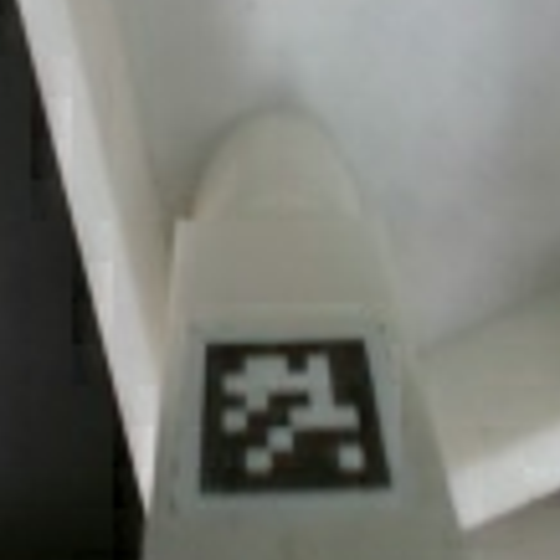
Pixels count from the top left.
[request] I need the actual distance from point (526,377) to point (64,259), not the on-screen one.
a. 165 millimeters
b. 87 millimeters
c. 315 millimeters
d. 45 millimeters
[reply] b
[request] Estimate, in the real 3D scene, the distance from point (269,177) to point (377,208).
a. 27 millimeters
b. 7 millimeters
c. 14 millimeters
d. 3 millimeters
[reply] a
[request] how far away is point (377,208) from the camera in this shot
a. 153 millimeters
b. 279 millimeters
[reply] a
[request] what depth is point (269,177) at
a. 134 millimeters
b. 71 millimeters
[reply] a
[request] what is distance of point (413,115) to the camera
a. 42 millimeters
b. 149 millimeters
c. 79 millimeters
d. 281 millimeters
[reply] b
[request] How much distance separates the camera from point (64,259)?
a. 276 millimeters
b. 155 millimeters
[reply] b
